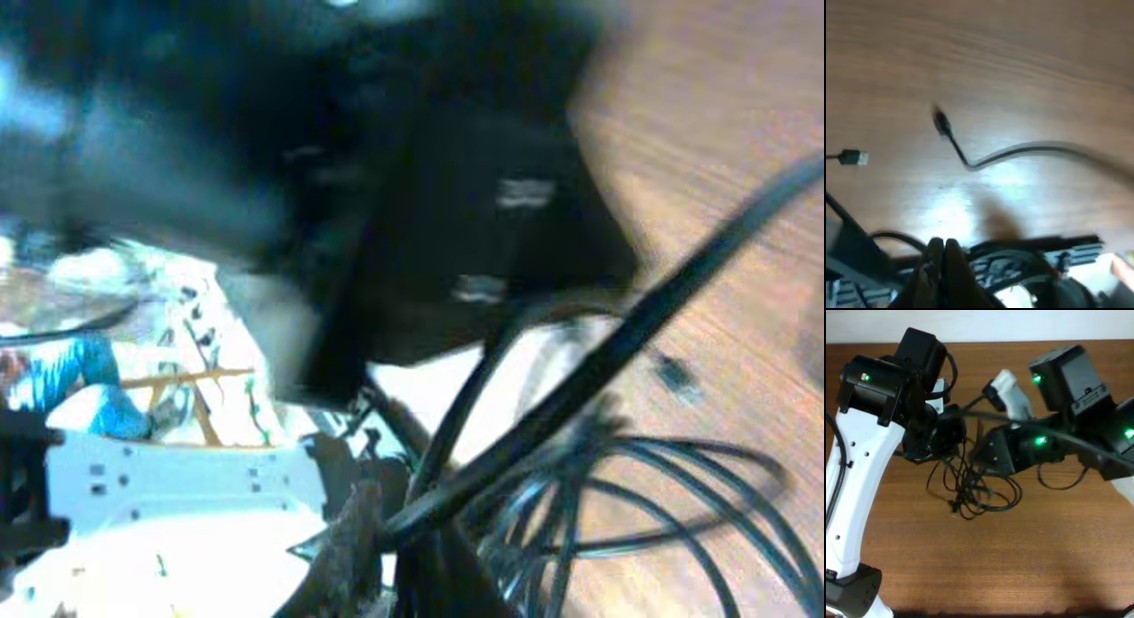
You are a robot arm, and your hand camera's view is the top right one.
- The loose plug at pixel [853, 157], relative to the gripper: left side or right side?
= left
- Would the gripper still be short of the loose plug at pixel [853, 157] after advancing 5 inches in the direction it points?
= yes
